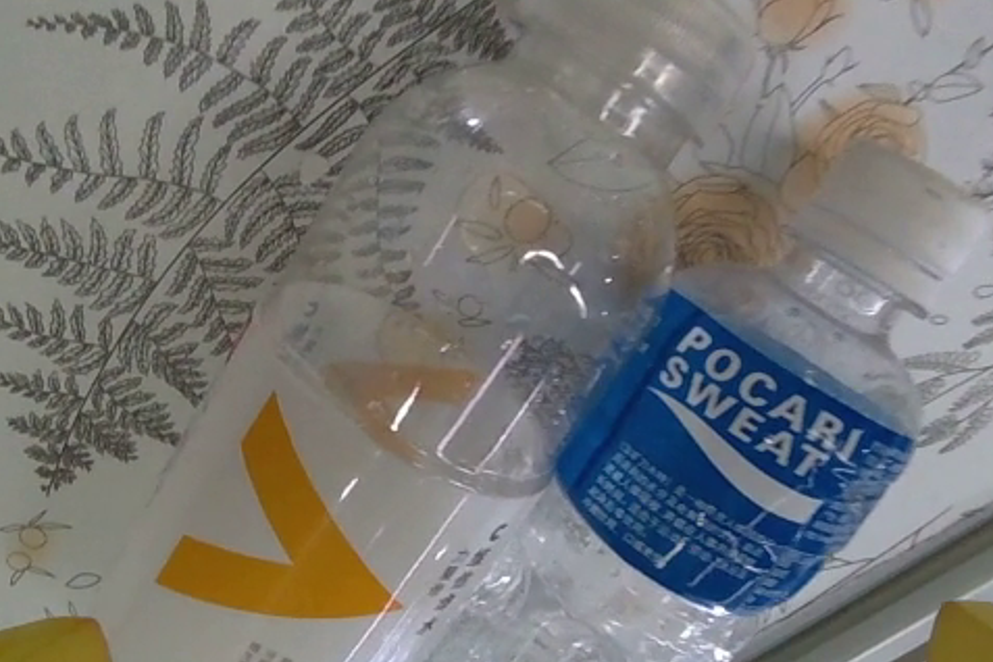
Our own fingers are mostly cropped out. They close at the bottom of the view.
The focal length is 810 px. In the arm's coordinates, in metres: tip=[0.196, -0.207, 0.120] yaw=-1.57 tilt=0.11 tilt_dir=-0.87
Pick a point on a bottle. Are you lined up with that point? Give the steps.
Bottle: pixel (382, 425)
Spot straight below the gripper: (487, 462)
Offset right in the picture ≈ -0.017 m
Offset up in the picture ≈ 0.008 m
Picture right, in the arm's axes = (cos(yaw), sin(yaw)) = (cos(-1.57), sin(-1.57)) = (0.001, -1.000)
Picture up, in the arm's axes = (-sin(yaw), cos(yaw)) = (1.000, 0.001)
Move = offset right · picture right + offset up · picture up = -0.017 · (0.001, -1.000) + 0.008 · (1.000, 0.001) = (0.008, 0.017) m
New position = tip + move = (0.196, -0.207) + (0.008, 0.017) = (0.204, -0.190) m
Distance to move = √(0.008² + 0.017²) = 0.019 m
Lined up (within 0.02 m)? 0.019 < 0.02, so yes
